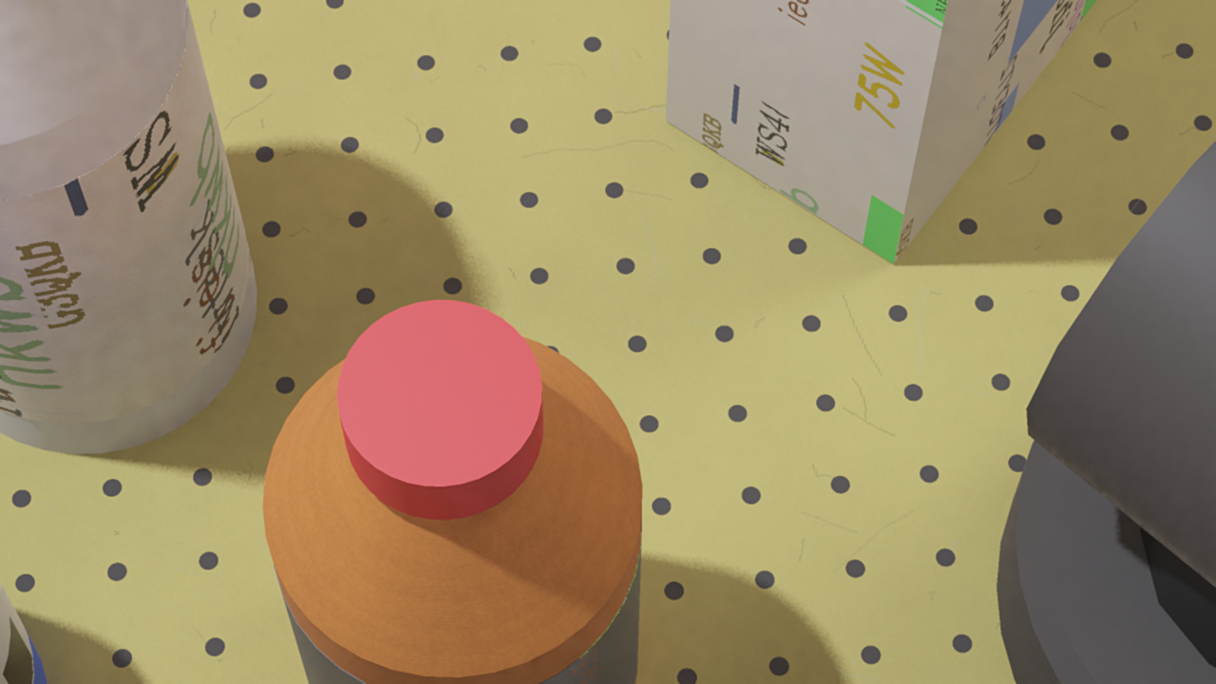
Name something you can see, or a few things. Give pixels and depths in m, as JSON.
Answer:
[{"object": "bottle", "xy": [457, 511], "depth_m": 0.412}]

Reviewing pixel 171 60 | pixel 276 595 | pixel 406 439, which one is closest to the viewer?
pixel 406 439

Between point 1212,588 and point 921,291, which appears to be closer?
point 1212,588

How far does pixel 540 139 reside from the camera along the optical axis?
57.9 centimetres

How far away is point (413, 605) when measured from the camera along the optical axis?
1.398 feet

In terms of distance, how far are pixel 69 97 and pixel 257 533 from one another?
128mm

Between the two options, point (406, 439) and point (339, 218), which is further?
point (339, 218)

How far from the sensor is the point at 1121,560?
0.501 meters

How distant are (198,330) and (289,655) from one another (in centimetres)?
6.4

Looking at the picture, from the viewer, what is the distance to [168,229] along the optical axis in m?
0.490

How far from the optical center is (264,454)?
1.798ft

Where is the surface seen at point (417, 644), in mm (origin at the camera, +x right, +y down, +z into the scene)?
(-29, 47, 430)

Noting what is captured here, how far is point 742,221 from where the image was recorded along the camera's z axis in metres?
0.570

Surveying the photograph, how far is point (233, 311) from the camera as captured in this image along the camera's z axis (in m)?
0.540

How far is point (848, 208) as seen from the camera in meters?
0.559

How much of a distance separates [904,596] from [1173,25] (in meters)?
0.143

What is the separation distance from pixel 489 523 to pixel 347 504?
0.074 ft

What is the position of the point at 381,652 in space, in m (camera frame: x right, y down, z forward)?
(-0.035, 0.048, 0.432)
